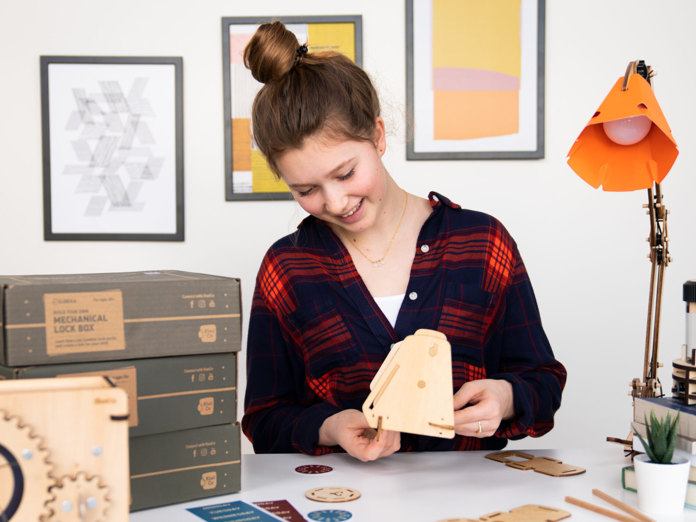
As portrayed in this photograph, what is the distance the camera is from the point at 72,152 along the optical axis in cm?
204

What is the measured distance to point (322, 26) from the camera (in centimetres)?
200

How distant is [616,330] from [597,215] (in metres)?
0.41

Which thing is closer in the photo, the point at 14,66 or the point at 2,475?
the point at 2,475

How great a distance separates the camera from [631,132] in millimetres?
1057

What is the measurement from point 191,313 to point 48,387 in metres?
0.25

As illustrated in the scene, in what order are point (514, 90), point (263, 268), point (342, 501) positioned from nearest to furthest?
point (342, 501), point (263, 268), point (514, 90)

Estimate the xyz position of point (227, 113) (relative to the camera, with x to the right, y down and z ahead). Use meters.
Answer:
(-0.42, -0.51, 2.03)

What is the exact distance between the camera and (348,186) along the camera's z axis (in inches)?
45.0

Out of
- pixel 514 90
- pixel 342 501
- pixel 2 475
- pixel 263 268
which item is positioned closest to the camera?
pixel 2 475

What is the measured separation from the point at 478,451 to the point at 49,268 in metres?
1.66

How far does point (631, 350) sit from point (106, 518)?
6.24 ft

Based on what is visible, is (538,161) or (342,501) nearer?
(342,501)

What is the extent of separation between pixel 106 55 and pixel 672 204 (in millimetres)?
2042

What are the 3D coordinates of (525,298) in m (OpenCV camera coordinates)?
(0.40, 0.09, 1.31)

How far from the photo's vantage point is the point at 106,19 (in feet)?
6.65

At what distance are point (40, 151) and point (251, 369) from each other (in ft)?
4.23

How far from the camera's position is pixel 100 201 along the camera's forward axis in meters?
2.05

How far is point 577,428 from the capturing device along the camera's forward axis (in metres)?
2.05

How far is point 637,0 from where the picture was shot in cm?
198

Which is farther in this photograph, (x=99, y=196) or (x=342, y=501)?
(x=99, y=196)

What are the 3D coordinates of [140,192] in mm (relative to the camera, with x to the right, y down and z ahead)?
(-721, -240, 2049)

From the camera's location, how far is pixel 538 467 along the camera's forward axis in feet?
3.15
